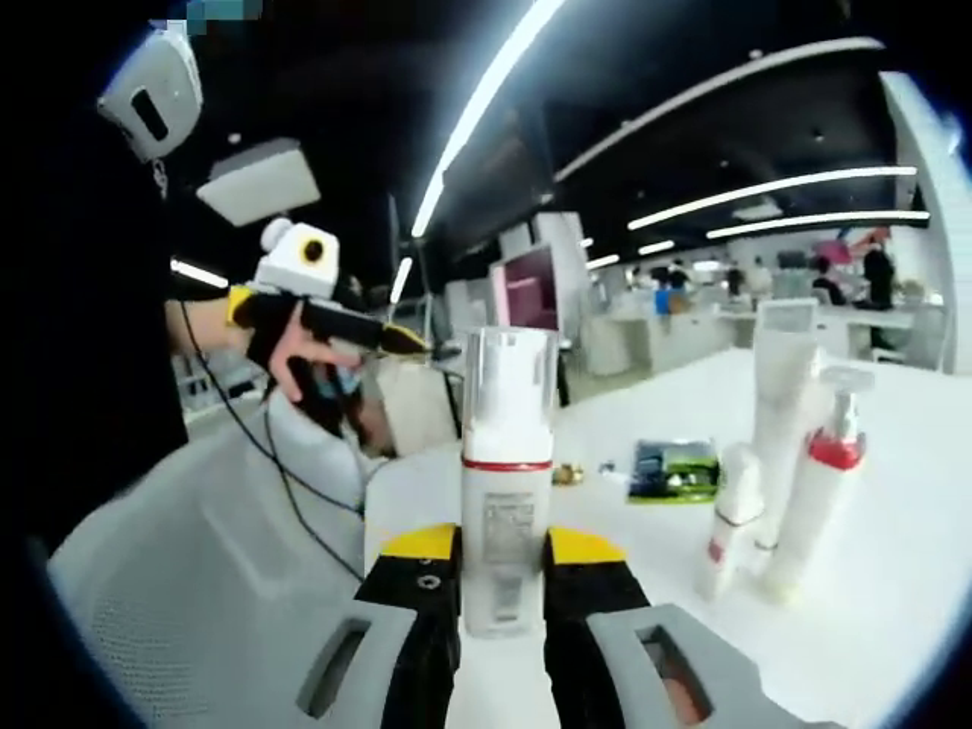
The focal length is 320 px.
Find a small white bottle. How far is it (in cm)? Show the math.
Pixel: (511, 371)
Opposite edges: (462, 481), (552, 484)
Span in pixels = sqrt((552 - 462)**2 + (484 - 481)**2) = 90 px
Physical span ~ 2.7 cm
Distance from the camera = focal length * physical span / span in pixels = 320 * 2.7 / 90 = 9.6 cm
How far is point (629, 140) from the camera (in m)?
2.609
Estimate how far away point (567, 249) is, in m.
4.510
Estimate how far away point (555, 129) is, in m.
2.512
